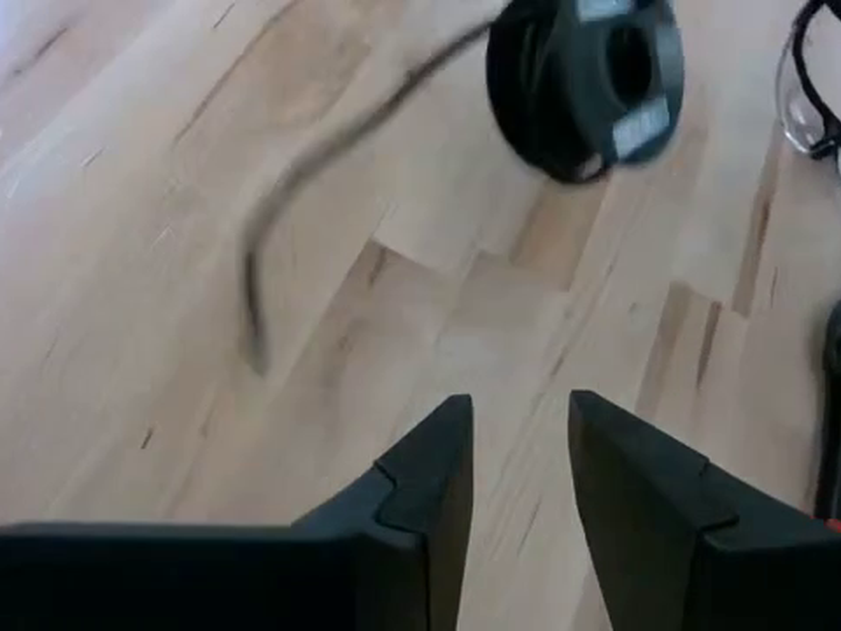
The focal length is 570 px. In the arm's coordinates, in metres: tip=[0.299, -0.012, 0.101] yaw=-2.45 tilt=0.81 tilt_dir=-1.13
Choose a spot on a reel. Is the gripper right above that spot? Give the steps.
Reel: at (586, 79)
Where the gripper would land: (416, 495)
Error right in the picture ~ 0.045 m
Error up in the picture ~ 0.138 m
Picture right, in the arm's axes = (cos(yaw), sin(yaw)) = (cos(-2.45), sin(-2.45)) = (-0.770, -0.638)
Picture up, in the arm's axes = (-sin(yaw), cos(yaw)) = (0.638, -0.770)
Move = error right * picture right + error up * picture up = 0.045 * (-0.770, -0.638) + 0.138 * (0.638, -0.770) = (0.053, -0.135) m
New position = tip + move = (0.299, -0.012) + (0.053, -0.135) = (0.352, -0.147) m
Length of the move = sqrt(0.053**2 + (-0.135)**2) = 0.145 m
Lined up (within 0.02 m)? 0.145 >= 0.02, so no
